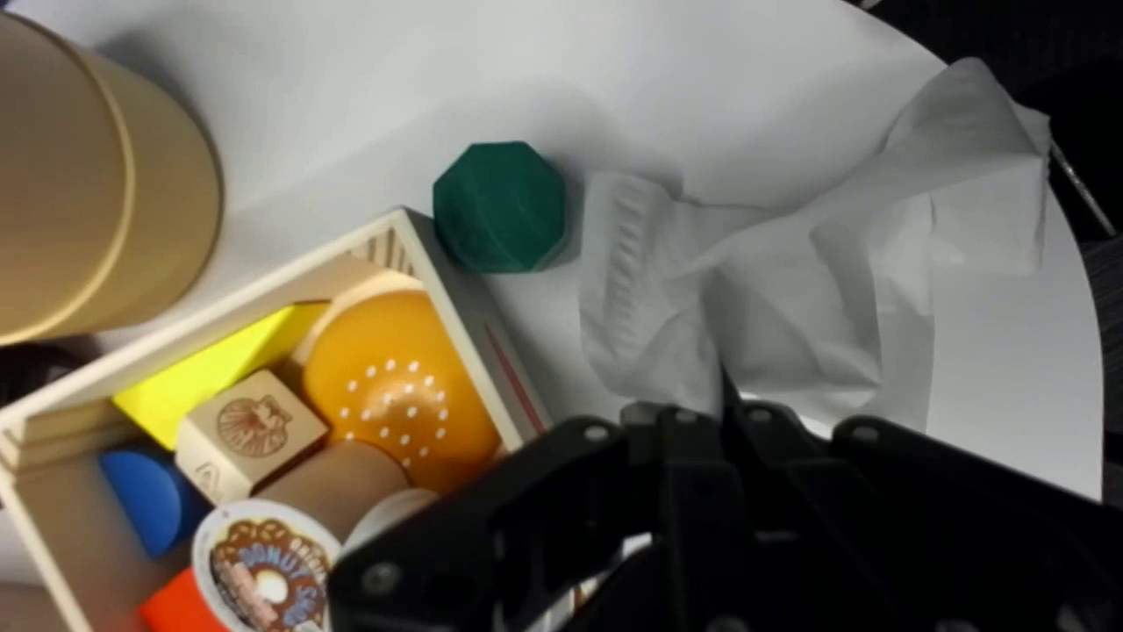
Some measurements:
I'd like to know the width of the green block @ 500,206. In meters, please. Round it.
approximately 0.04 meters
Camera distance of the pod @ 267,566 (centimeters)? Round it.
approximately 16 centimeters
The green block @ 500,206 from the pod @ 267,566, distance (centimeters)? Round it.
approximately 11 centimeters
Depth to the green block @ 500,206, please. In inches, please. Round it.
approximately 7 inches
